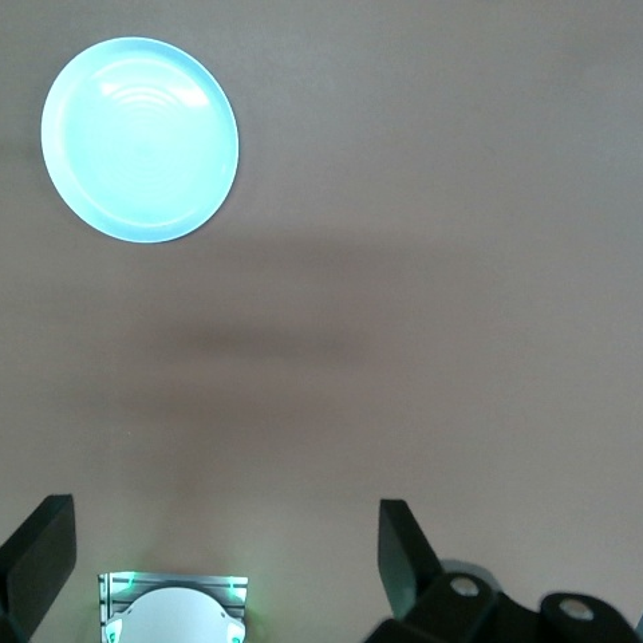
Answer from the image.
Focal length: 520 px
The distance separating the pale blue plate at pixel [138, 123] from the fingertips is 43cm.
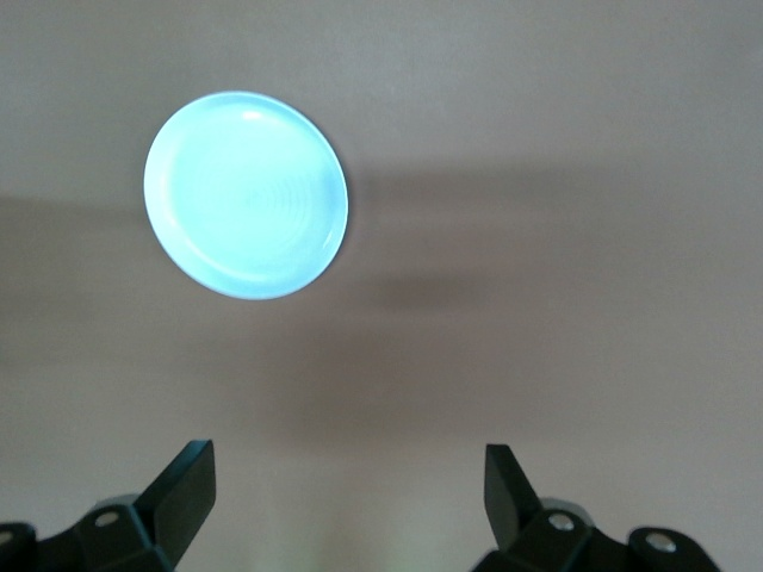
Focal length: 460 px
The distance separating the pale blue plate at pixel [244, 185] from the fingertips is 33cm.
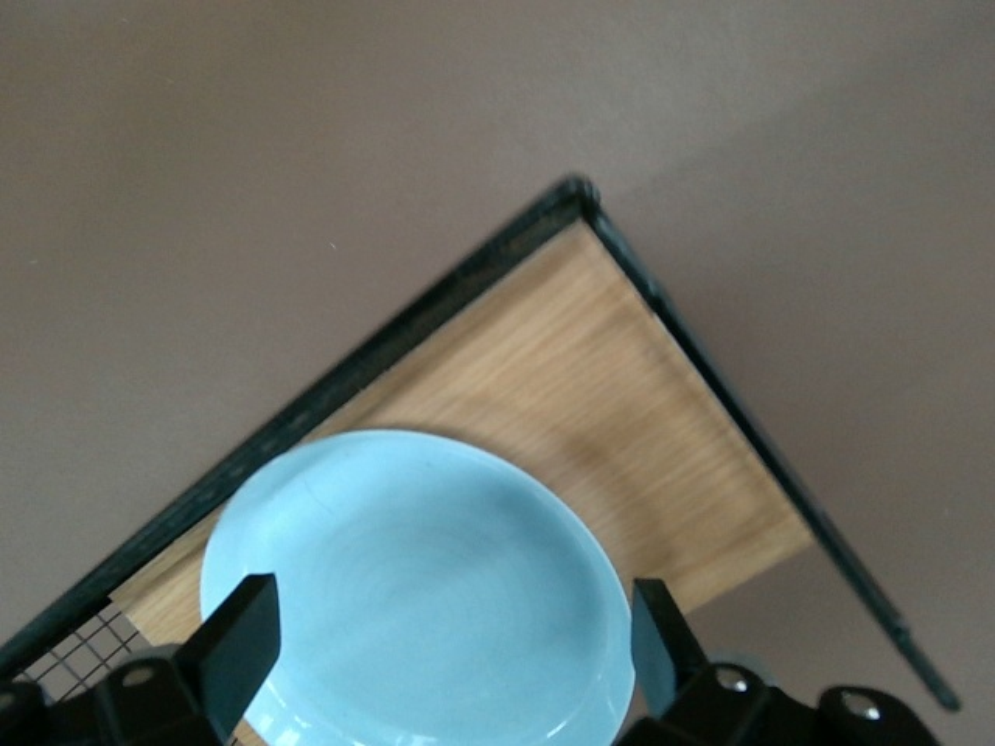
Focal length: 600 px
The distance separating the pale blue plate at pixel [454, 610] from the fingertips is 9cm.
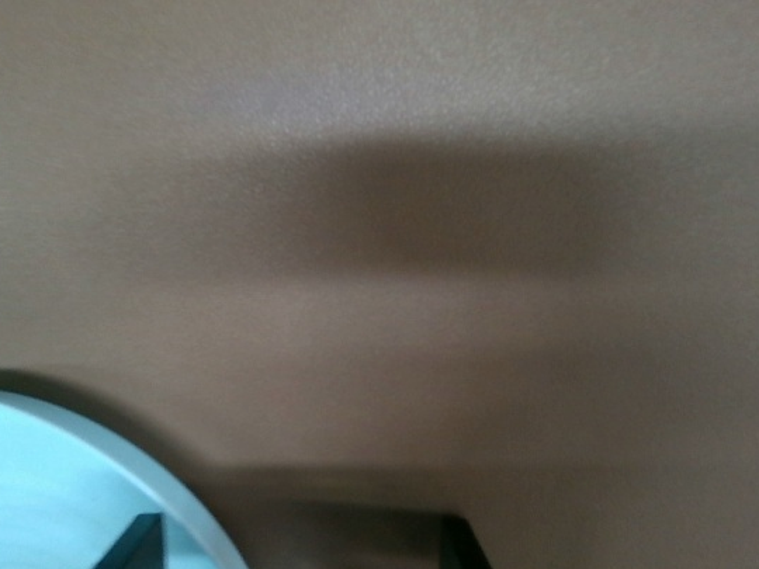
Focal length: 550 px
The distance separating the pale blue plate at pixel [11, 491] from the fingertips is 9cm.
